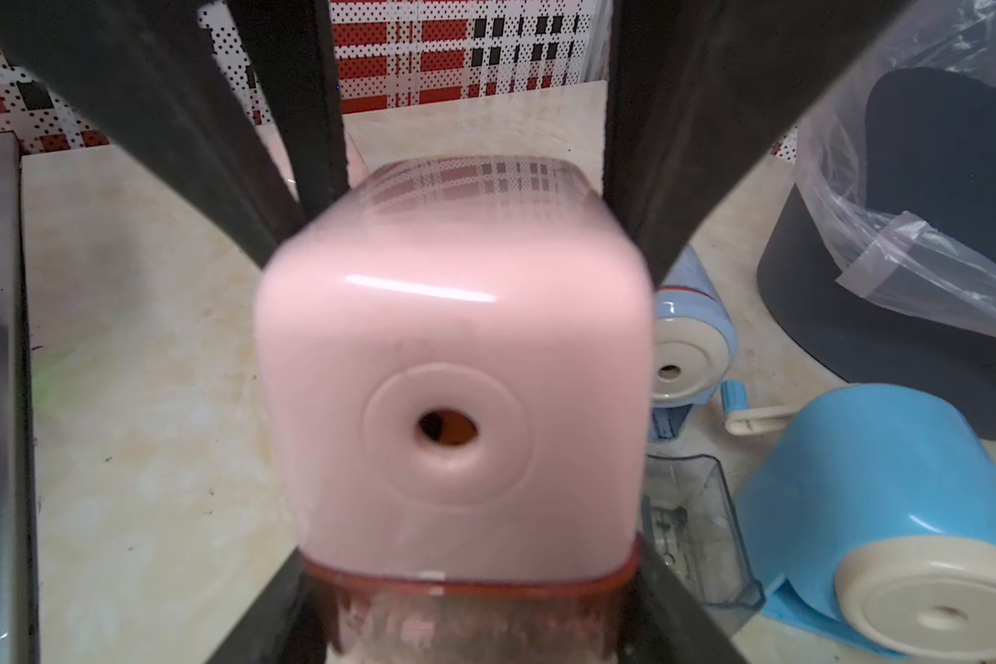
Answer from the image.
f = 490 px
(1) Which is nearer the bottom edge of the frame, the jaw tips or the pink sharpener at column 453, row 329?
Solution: the jaw tips
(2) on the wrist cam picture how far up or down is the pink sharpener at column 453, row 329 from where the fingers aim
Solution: 0.061m up
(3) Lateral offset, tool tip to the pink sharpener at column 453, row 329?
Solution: 0.002m to the left
